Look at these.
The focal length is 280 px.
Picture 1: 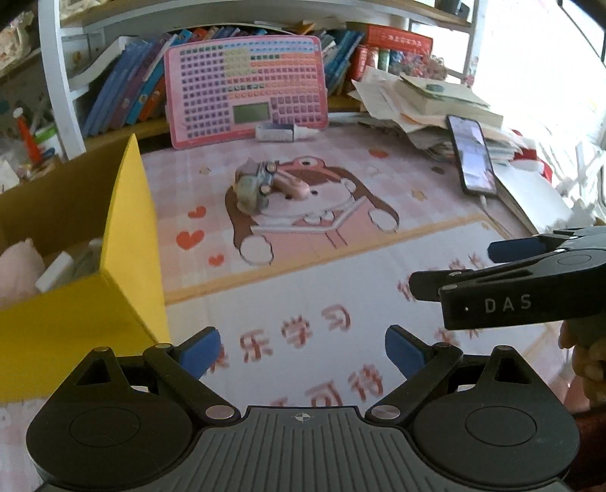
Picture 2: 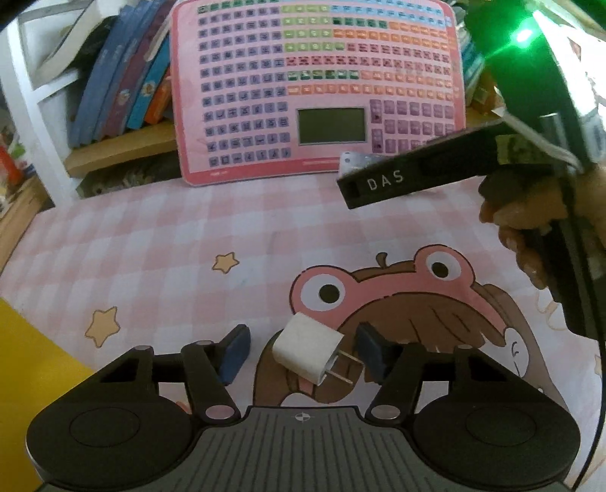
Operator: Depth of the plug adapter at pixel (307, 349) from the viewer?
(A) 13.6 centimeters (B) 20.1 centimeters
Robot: (A) 13.6 centimeters
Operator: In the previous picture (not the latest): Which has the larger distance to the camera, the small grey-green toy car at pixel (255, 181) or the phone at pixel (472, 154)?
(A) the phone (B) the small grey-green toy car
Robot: (A) the phone
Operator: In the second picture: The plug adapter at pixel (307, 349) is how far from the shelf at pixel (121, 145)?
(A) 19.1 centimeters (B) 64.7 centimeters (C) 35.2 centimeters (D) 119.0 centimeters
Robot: (C) 35.2 centimeters
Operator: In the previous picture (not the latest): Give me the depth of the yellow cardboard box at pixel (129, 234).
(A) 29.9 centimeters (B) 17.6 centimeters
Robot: (B) 17.6 centimeters
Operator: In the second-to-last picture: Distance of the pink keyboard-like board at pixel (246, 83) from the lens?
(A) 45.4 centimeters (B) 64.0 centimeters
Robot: (A) 45.4 centimeters
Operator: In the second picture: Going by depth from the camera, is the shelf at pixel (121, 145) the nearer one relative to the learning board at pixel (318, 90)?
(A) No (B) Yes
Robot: (A) No
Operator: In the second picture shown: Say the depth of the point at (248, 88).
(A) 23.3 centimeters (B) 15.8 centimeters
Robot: (A) 23.3 centimeters
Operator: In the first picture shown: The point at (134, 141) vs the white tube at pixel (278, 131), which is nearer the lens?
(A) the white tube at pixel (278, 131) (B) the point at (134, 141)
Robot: (B) the point at (134, 141)
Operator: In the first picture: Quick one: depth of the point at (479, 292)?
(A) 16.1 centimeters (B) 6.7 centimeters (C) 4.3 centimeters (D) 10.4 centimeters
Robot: (D) 10.4 centimeters
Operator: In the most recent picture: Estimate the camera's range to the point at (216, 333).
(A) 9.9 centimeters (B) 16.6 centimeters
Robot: (B) 16.6 centimeters
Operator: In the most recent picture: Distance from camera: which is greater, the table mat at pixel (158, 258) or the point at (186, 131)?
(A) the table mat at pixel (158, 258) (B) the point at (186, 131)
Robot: (B) the point at (186, 131)
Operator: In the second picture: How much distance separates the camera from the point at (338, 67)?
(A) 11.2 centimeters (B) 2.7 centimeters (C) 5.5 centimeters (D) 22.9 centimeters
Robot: (D) 22.9 centimeters
